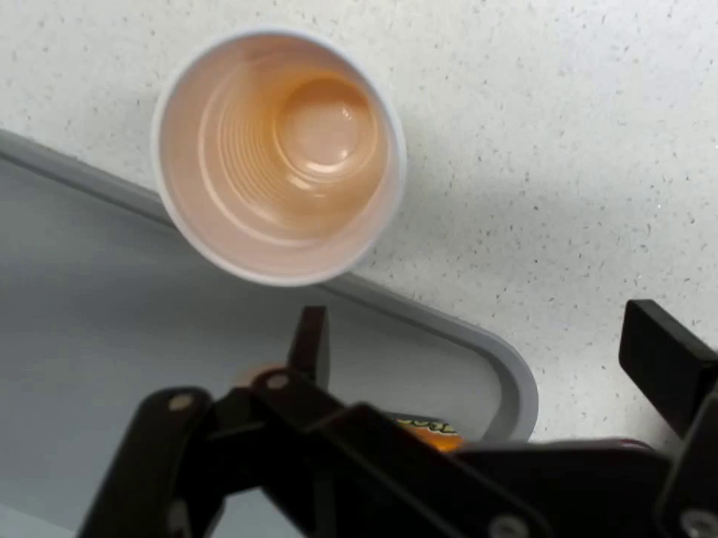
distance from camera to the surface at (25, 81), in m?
Looks like 0.314 m.

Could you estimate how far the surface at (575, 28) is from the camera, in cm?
Looks like 27.6 cm.

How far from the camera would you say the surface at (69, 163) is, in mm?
The surface at (69, 163) sits about 317 mm away.

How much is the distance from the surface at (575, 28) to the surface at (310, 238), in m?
~0.176 m

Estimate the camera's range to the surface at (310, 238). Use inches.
Somewhere near 9.4 in.

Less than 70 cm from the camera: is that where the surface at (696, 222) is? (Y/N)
Y.

